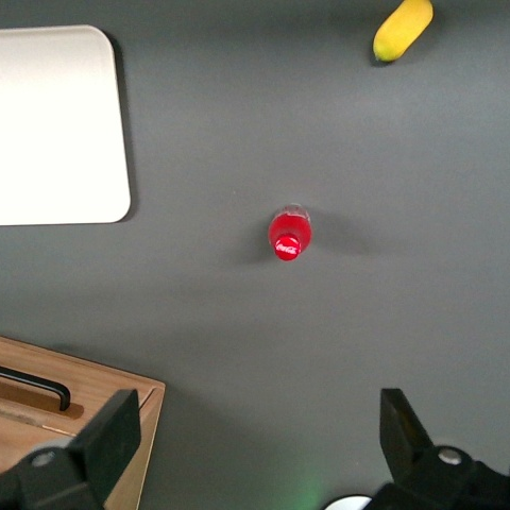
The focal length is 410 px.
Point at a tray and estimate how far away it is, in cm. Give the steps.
Position in the image: (27, 128)
Opposite edges: (29, 29), (34, 224)
Size in the image = √((34 - 29)² + (224 - 29)²) = 195 px
True size ≈ 27.1 cm
Distance = focal length × true size / size in the image = 410 × 27.1 / 195 = 57.0 cm
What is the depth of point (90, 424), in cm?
11.7
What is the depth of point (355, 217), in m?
0.595
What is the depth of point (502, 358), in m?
0.634
